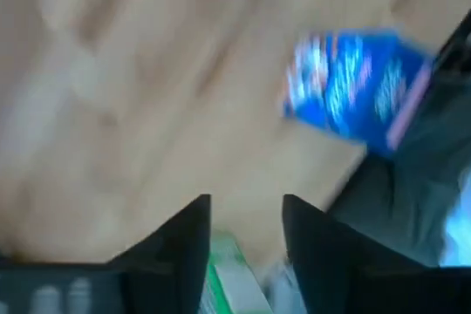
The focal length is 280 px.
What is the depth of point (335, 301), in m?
0.068
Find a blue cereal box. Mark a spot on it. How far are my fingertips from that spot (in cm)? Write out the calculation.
Where the fingertips would meet: pixel (251, 209), depth ≈ 11.0 cm
Blue cereal box: pixel (359, 73), depth ≈ 19.1 cm
Ahead = object depth - fingertip depth = 19.1 - 11.0 = 8.1 cm
Right of the fingertips ≈ 8.1 cm
Down from the fingertips ≈ -7.8 cm
Total distance = √(ahead² + right² + down²) = √(8.1² + 8.1² + (-7.8)²) = 13.9 cm
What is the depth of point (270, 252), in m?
0.372
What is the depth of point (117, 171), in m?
0.277
